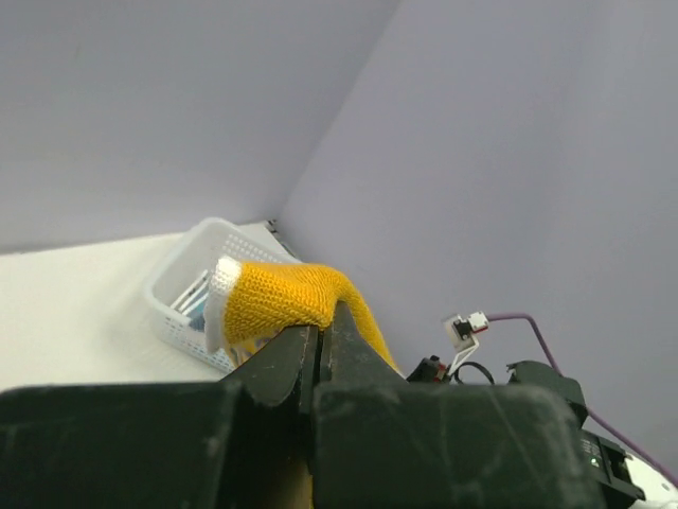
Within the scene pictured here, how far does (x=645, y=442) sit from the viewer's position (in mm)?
686

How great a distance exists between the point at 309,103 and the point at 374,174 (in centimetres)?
20.0

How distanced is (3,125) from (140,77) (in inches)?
6.57

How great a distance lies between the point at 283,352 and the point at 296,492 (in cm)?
2.9

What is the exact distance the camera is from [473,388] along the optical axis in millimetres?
33

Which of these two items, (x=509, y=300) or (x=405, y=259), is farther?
(x=405, y=259)

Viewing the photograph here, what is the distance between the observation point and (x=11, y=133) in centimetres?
49.2

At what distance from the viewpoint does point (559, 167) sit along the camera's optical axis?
27.01 inches

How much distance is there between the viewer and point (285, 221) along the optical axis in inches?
42.12

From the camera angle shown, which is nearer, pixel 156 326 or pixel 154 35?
pixel 154 35

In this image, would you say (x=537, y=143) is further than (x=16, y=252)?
Yes

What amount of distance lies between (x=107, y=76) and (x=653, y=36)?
749 millimetres

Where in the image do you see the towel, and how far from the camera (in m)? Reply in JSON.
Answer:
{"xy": [291, 302], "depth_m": 0.113}

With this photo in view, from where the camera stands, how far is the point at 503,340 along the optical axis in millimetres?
795

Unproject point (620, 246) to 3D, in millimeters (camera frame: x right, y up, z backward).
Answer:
(445, 22, -657)

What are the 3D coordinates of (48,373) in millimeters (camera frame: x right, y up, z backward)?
(-377, -145, -526)

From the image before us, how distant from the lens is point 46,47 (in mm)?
453

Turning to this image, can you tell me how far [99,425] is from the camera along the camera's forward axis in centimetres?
3.1
